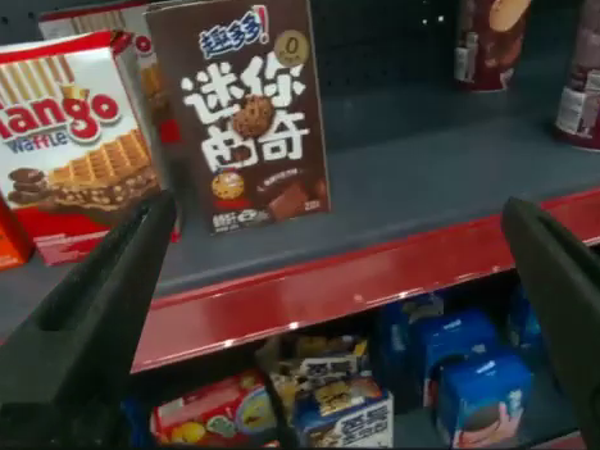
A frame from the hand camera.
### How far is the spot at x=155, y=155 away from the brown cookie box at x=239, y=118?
6.3 cm

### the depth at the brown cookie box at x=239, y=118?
26.5 cm

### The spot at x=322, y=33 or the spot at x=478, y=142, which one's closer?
The spot at x=478, y=142

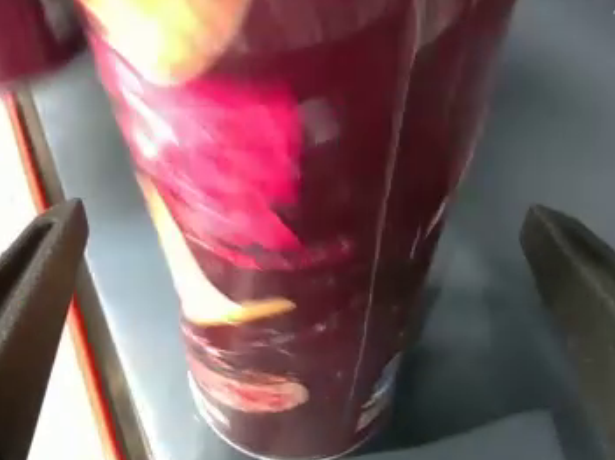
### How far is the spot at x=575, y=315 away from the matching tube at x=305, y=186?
5.9 cm

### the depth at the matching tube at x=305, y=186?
8.0 cm

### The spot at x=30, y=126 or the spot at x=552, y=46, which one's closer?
The spot at x=30, y=126

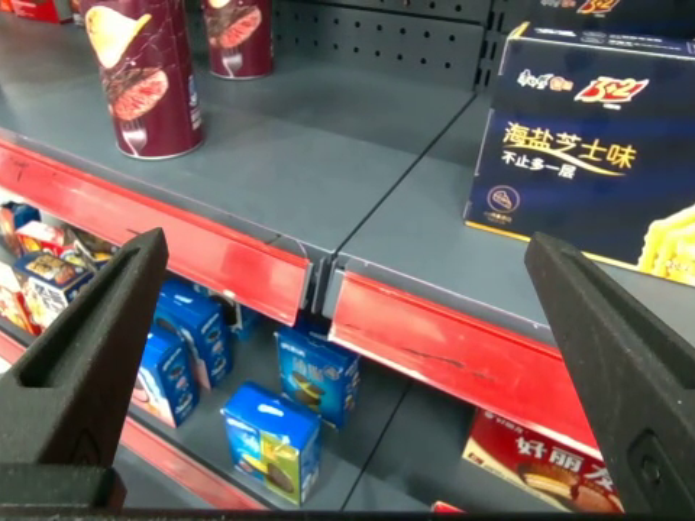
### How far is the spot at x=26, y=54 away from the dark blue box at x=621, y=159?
60.9 cm

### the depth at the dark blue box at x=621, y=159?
24.9 cm

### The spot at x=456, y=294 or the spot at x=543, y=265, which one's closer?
The spot at x=543, y=265

